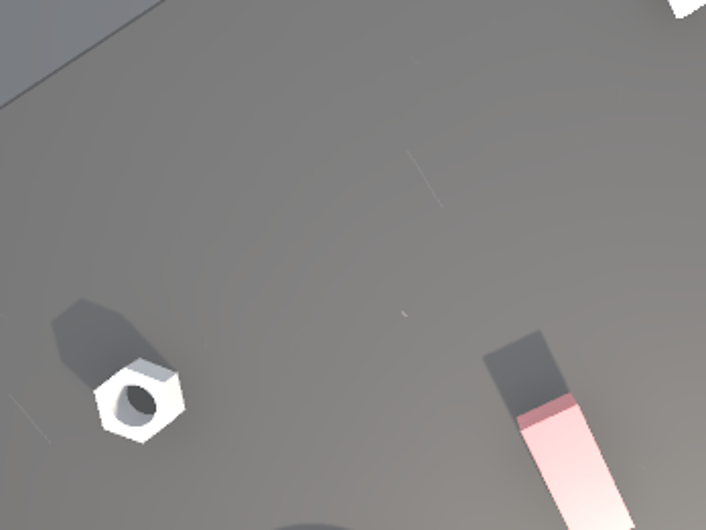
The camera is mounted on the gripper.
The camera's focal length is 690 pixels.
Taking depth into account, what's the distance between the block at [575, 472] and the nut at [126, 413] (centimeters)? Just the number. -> 21.6
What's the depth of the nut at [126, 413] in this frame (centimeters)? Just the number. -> 34.5
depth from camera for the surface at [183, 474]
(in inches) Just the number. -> 14.0
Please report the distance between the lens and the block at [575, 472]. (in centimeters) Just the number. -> 31.0
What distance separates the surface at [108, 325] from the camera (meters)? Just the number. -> 0.349
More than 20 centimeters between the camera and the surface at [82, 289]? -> yes
